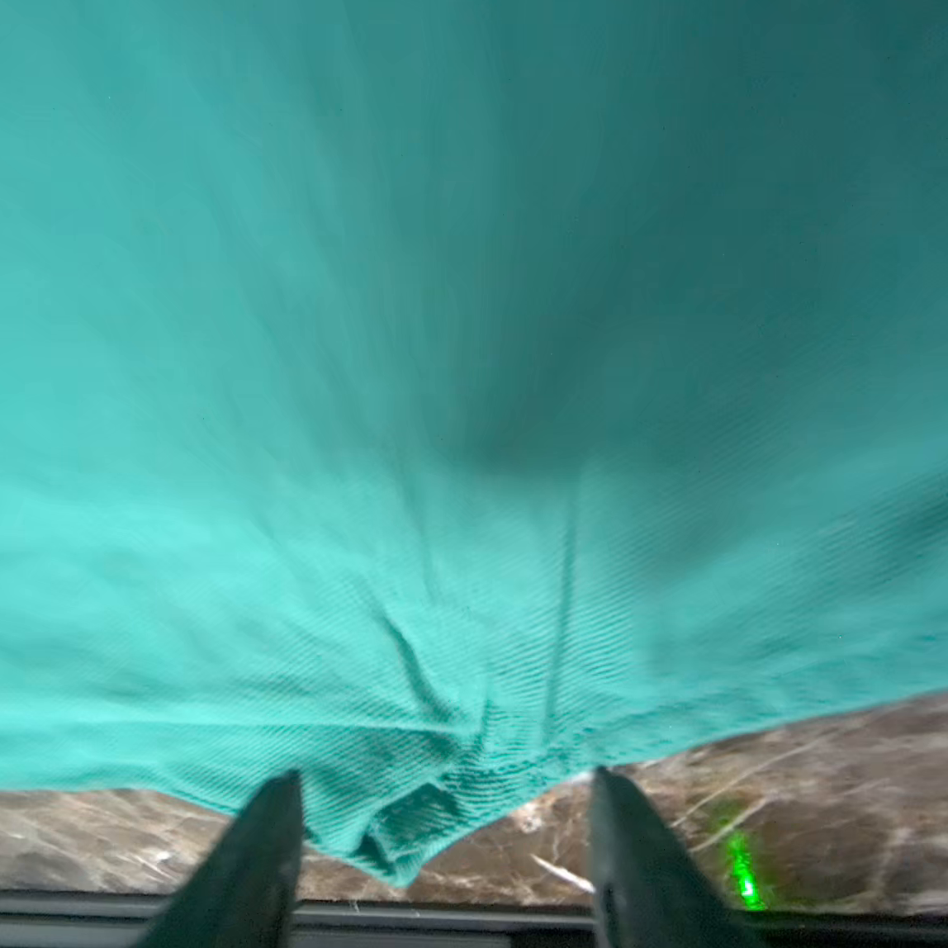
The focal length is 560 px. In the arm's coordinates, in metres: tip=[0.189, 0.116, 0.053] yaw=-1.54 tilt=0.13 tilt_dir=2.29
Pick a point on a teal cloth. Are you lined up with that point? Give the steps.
Teal cloth: at (444, 389)
Where the gripper would land: (461, 599)
Gap right in the image ≈ -0.004 m
Gap up in the image ≈ 0.049 m
Image right, in the arm's axes = (cos(yaw), sin(yaw)) = (cos(-1.54), sin(-1.54)) = (0.031, -1.000)
Image up, in the arm's axes = (-sin(yaw), cos(yaw)) = (1.000, 0.031)
Move = gap right · image right + gap up · image up = -0.004 · (0.031, -1.000) + 0.049 · (1.000, 0.031) = (0.049, 0.006) m
New position = tip + move = (0.189, 0.116) + (0.049, 0.006) = (0.238, 0.122) m
Length of the move = √(0.049² + 0.006²) = 0.049 m
Lined up (within 0.02 m)? 0.049 ≥ 0.02, so no
